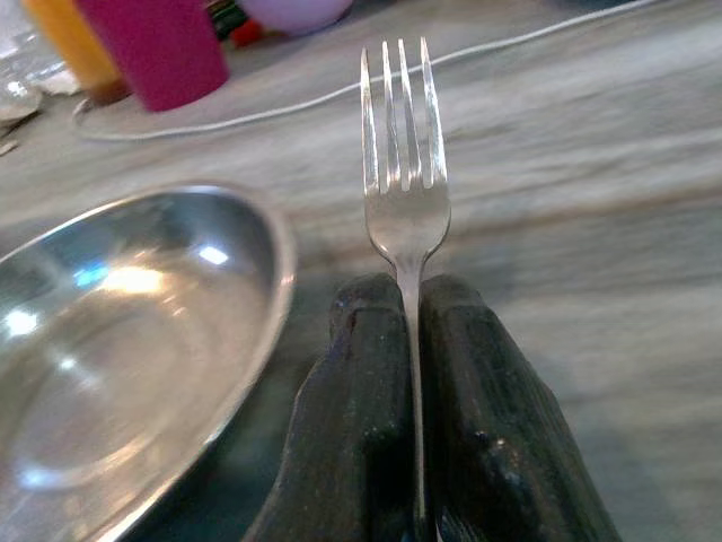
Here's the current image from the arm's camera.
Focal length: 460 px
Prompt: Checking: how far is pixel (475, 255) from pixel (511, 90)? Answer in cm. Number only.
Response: 12.3

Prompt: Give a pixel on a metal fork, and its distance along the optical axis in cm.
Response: (404, 191), 13.6cm

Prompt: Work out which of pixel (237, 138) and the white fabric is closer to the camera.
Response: not in the image

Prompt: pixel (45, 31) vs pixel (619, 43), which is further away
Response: pixel (45, 31)

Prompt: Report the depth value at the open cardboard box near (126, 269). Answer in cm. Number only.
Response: not in this picture

